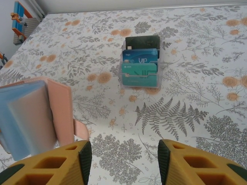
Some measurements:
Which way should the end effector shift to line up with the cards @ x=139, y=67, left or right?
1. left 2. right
2
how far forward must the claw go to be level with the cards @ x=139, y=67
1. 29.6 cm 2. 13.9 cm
1
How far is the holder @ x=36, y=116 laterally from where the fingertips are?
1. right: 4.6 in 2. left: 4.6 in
2
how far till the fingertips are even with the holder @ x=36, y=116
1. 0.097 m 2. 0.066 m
1
